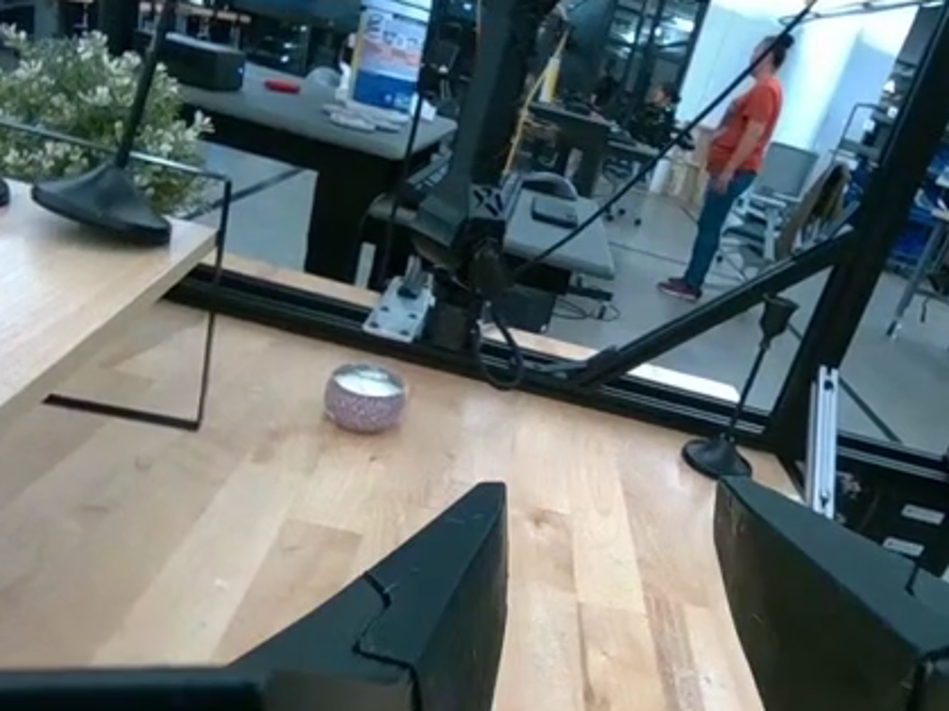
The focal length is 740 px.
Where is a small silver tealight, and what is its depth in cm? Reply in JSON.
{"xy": [368, 392], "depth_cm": 56.2}
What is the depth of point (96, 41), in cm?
56.7
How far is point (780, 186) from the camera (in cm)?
477.2
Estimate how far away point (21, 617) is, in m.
0.336
